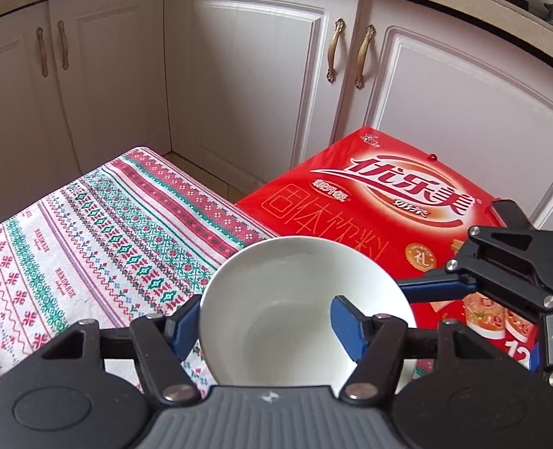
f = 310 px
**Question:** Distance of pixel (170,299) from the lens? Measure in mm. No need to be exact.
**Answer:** 244 millimeters

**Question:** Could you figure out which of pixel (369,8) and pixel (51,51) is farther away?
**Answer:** Pixel (51,51)

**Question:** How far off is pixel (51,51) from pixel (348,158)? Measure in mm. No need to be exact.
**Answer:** 793 millimeters

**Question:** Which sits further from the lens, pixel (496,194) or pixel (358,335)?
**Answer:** Pixel (496,194)

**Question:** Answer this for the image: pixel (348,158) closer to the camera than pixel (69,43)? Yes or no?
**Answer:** Yes

